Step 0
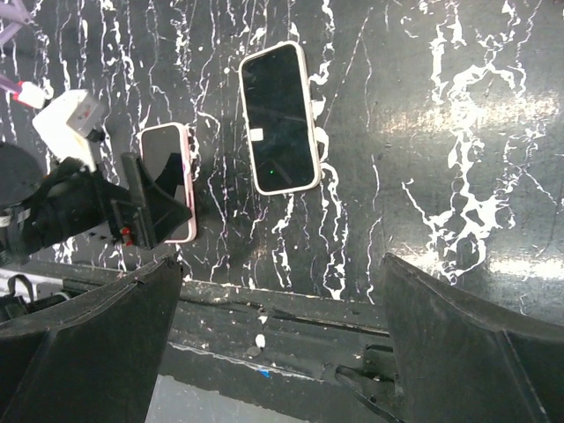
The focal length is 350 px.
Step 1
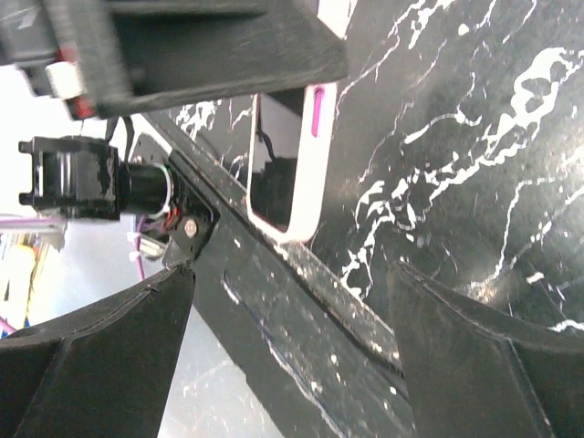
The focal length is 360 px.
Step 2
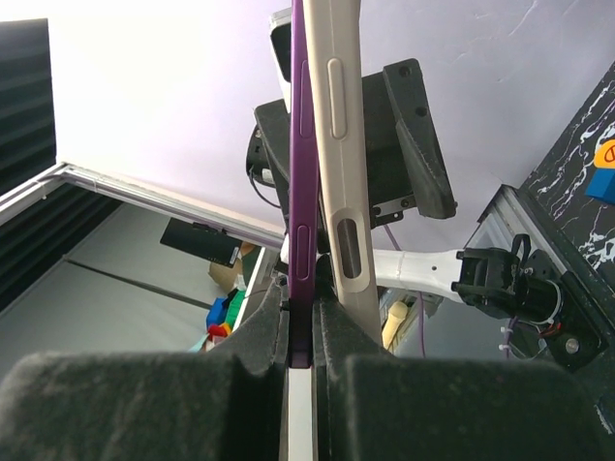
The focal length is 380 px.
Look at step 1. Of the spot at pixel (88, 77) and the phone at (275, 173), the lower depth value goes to the spot at pixel (88, 77).
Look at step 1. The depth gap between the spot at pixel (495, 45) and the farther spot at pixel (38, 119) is 14.0 in.
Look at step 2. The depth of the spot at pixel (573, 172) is 23.1 in.
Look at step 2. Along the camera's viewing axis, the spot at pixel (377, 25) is 25.4 in out.
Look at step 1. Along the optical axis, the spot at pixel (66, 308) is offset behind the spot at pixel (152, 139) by 7.4 in.
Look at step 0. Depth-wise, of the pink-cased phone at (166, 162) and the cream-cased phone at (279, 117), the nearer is the cream-cased phone.
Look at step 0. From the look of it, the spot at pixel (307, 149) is 13.8 in from the camera.
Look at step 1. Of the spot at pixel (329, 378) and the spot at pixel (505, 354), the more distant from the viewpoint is the spot at pixel (329, 378).
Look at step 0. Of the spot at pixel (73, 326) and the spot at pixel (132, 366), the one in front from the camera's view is the spot at pixel (73, 326).
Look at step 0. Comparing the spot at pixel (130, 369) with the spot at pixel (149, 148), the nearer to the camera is the spot at pixel (130, 369).
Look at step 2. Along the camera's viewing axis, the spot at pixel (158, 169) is 33.7 in out.
